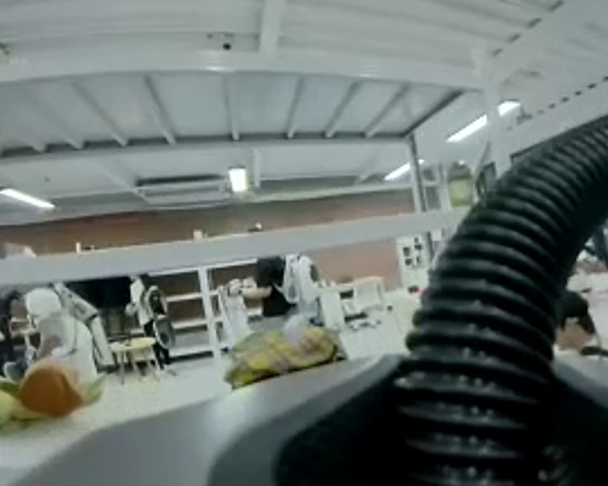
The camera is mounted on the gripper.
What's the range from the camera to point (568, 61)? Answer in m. I'd estimate 2.3 m.
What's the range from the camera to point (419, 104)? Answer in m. I'd estimate 1.1 m.
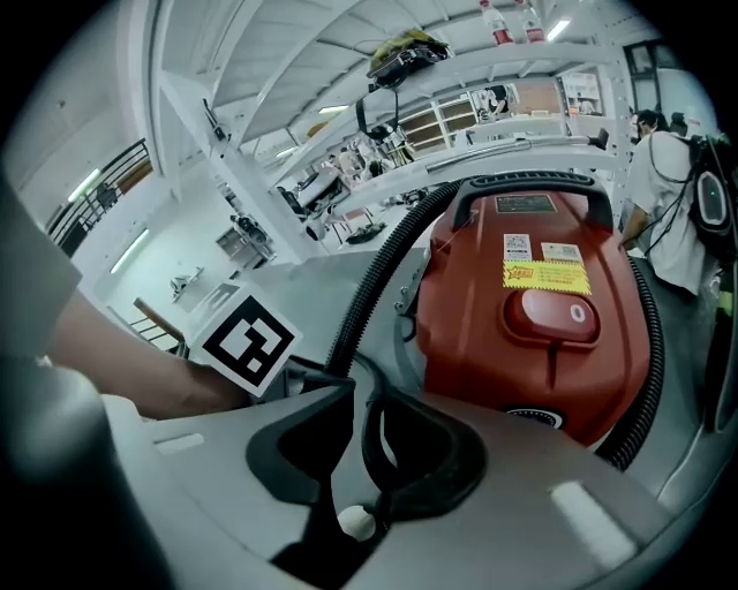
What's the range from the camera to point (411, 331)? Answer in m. I'd estimate 0.2 m.
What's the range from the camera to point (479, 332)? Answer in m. I'd estimate 0.1 m.
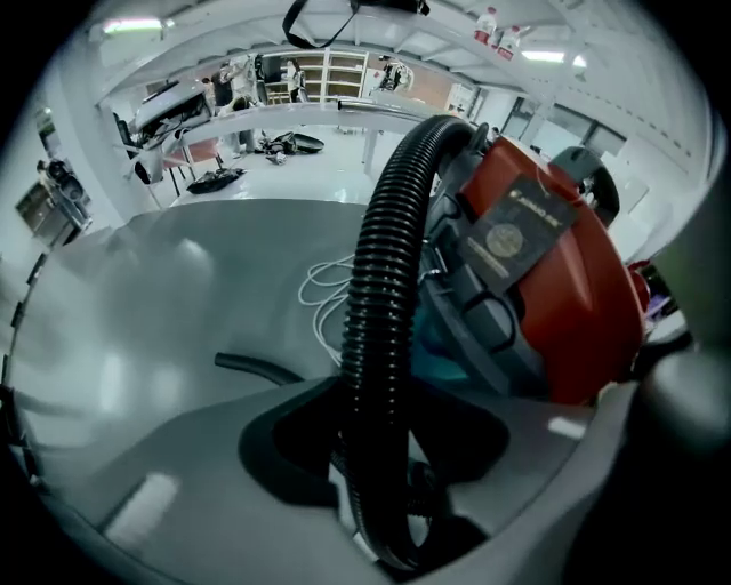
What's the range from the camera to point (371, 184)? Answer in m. I'd estimate 1.0 m.
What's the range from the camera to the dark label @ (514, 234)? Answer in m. I'd estimate 0.1 m.
